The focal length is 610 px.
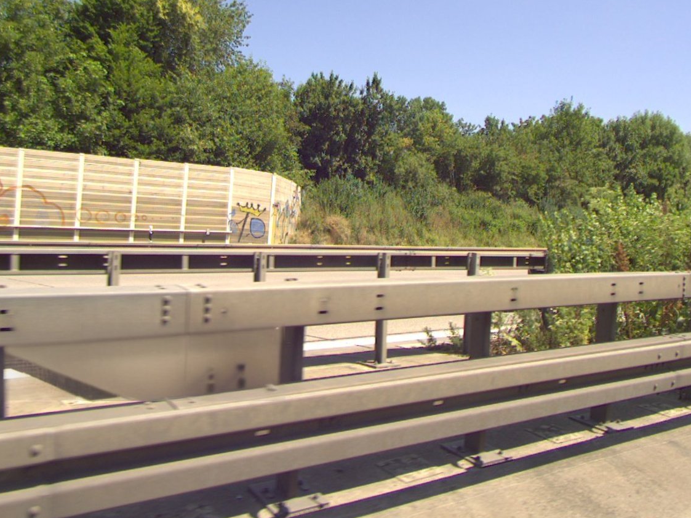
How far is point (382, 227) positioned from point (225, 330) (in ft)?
104

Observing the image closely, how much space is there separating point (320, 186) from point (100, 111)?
14307 mm

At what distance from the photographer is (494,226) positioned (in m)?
39.6

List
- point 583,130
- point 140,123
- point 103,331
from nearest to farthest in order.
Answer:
1. point 103,331
2. point 140,123
3. point 583,130

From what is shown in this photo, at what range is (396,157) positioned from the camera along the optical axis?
1548 inches

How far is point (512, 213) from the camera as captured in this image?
4184 cm

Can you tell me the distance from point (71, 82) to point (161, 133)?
4029 millimetres

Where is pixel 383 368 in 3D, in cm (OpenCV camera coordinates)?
(19, 55, 327)

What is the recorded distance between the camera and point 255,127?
93.5 ft

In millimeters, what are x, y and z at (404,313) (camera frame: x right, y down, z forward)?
(294, 264, 3141)

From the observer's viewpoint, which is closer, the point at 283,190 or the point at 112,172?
the point at 112,172

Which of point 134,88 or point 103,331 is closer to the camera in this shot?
point 103,331

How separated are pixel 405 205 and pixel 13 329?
3454 centimetres

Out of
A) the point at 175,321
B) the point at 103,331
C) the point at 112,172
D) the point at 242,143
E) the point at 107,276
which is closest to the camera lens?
the point at 103,331

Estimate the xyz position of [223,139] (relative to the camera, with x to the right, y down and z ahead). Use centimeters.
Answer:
(-543, -511, 2632)

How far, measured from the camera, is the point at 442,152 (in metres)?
42.3

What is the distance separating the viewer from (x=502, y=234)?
38.5 metres

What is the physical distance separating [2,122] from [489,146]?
3111cm

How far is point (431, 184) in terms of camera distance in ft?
132

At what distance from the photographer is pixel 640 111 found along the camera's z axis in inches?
2283

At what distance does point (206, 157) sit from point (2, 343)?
27.4m

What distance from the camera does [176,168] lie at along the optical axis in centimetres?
2290

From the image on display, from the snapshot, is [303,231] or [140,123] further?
[303,231]
